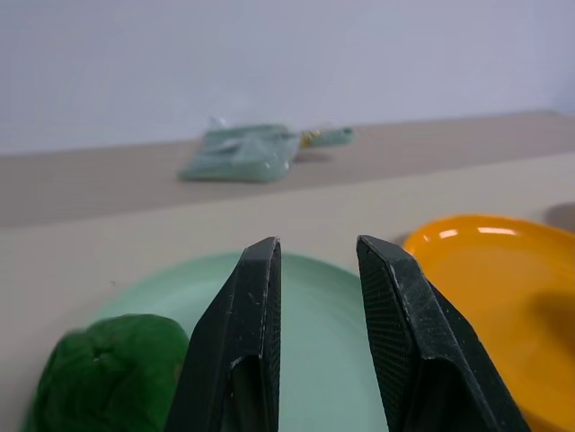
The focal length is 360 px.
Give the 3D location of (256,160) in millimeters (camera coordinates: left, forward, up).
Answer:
(36, 414, 67)

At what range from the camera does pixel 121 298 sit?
0.685 feet

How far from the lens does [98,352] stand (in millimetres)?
137

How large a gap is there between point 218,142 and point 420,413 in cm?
45.9

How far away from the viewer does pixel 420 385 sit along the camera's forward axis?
0.061m

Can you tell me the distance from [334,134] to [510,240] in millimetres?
229

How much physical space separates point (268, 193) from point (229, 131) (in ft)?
0.563

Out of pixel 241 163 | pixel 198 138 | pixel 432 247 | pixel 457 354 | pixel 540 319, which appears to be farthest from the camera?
pixel 198 138

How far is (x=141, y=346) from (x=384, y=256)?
107mm

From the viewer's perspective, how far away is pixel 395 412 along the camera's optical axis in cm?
6.8

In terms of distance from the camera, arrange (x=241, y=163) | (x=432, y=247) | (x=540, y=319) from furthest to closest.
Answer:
(x=241, y=163), (x=432, y=247), (x=540, y=319)

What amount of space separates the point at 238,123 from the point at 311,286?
357 millimetres

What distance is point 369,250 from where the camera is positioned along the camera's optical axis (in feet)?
0.284

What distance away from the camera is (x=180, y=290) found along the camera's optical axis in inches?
9.07

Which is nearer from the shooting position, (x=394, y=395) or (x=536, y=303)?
(x=394, y=395)

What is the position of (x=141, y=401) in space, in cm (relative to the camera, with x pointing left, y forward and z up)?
(5.2, 12.4, -6.5)

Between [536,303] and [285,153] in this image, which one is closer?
[536,303]

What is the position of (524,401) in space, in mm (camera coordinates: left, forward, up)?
(-119, 177, -93)

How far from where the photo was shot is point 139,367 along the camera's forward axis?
131 mm

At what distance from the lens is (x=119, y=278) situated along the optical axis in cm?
24.9

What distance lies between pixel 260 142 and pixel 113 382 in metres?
0.376

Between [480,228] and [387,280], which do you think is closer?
[387,280]

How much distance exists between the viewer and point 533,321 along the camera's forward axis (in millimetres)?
231
